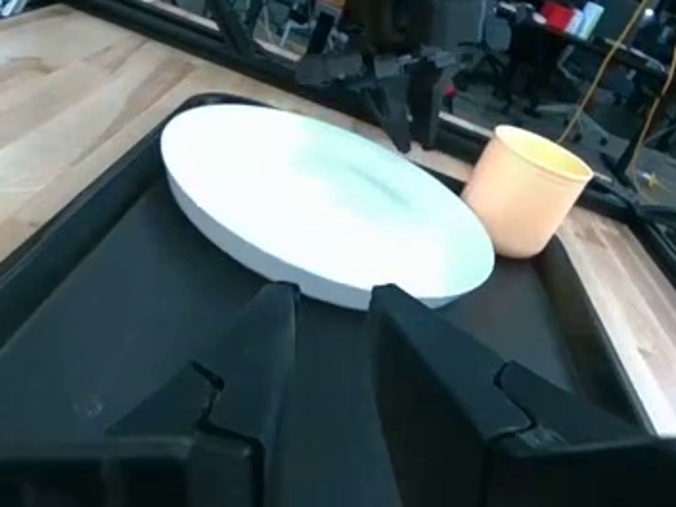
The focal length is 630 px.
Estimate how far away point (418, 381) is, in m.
0.079
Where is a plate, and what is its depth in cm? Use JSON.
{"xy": [303, 198], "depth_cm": 47.8}
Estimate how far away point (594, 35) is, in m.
3.130
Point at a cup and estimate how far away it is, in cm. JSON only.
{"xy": [529, 178], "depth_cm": 49.5}
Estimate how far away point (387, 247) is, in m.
0.452
